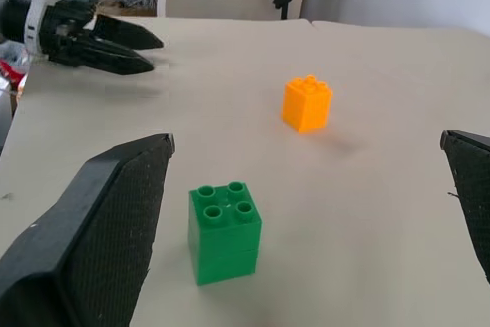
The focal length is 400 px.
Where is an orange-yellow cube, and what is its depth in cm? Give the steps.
Pixel: (309, 96)
Edges: (303, 131), (310, 75)
Size in pixels = √((310 − 303)² + (131 − 75)²) = 56 px
Physical size ≈ 5.1 cm
Depth = focal length × physical size ÷ size in pixels = 400 × 5.1 ÷ 56 = 36.4 cm
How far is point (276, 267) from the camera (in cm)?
22.2
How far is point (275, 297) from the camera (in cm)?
20.5
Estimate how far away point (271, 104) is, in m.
0.40
